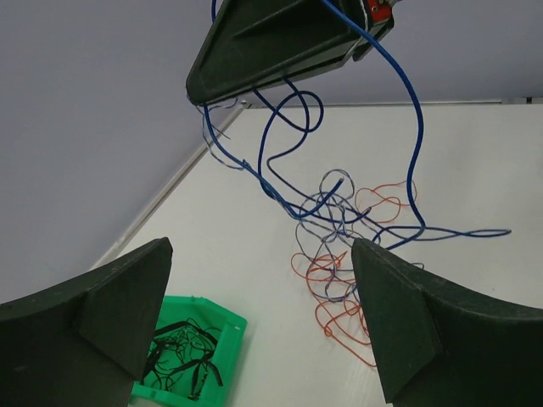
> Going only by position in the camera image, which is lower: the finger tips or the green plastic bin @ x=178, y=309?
the green plastic bin @ x=178, y=309
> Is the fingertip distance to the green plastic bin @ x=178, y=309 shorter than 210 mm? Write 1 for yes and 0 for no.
0
